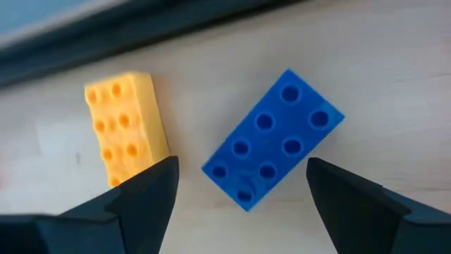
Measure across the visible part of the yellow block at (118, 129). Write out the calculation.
Actual span ≈ 3.8 cm
Edges: (95, 136), (161, 118)
Apparent span = sqrt((161 - 95)^2 + (136 - 118)^2) = 68 px
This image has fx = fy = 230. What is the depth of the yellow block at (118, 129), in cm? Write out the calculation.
Distance from the camera = focal length * actual span / apparent span = 230 * 3.8 / 68 = 12.9 cm
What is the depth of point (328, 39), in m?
0.11
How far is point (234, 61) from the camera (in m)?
0.13
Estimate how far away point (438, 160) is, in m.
0.11
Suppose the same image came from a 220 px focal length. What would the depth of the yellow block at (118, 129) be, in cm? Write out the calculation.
Distance from the camera = focal length * actual span / apparent span = 220 * 3.8 / 68 = 12.3 cm
